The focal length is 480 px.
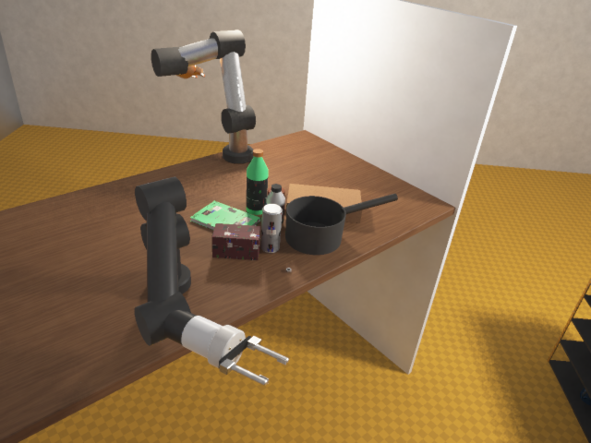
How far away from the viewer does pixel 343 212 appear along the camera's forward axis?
54.63 inches

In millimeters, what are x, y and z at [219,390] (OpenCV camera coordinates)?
(-309, 688, 1949)

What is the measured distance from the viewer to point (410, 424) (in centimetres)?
188.4

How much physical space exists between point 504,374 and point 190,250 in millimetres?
1575

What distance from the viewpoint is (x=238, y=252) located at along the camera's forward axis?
129.4 cm

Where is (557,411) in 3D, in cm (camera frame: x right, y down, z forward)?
(108.2, 78.4, 198.4)

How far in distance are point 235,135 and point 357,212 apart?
564 millimetres

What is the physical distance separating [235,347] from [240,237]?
442 millimetres

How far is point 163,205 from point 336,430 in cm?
124.2

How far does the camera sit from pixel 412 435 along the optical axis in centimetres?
184.4

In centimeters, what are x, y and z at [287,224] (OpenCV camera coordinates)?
(-2.2, 0.9, 135.7)

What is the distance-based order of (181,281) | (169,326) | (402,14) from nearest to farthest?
(169,326) < (181,281) < (402,14)

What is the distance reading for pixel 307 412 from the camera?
1.90m

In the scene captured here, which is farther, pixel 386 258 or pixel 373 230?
pixel 386 258

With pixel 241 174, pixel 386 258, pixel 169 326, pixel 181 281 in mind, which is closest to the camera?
pixel 169 326

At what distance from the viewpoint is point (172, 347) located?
1.03 m

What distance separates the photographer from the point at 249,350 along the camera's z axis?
213.7 centimetres

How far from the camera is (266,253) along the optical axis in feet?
4.39

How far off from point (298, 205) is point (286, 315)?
1.04m

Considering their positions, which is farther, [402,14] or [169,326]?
[402,14]

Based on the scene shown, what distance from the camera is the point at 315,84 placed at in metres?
1.97

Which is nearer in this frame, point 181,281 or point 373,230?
point 181,281

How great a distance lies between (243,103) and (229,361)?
1.10 metres
